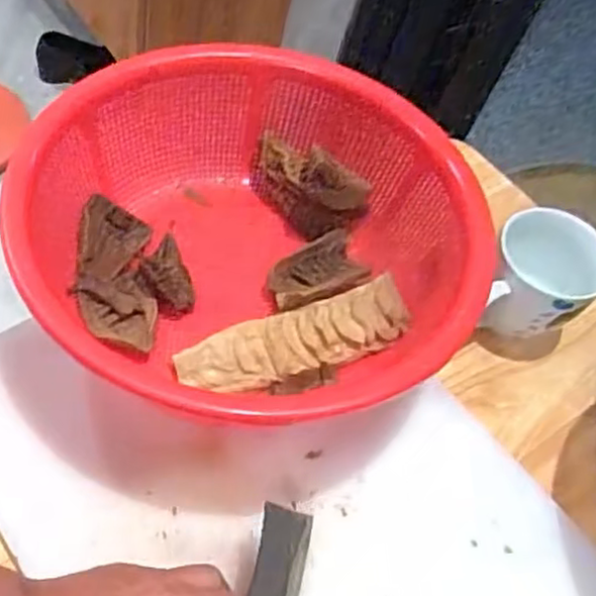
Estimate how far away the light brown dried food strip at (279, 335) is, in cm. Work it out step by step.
Edge pixels: (179, 383), (405, 304)
Actual span ≈ 17.5 cm
Span in the image = √((405 - 179)² + (383 - 304)²) = 239 px
Focal length ≈ 700 px
Distance = focal length × actual span / span in the image = 700 × 17.5 / 239 = 51.3 cm
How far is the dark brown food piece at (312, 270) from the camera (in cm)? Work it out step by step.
Edge pixels: (276, 311), (366, 265)
Actual span ≈ 7.9 cm
Span in the image = √((366 - 276)² + (311 - 265)²) = 101 px
Distance = focal length × actual span / span in the image = 700 × 7.9 / 101 = 54.8 cm
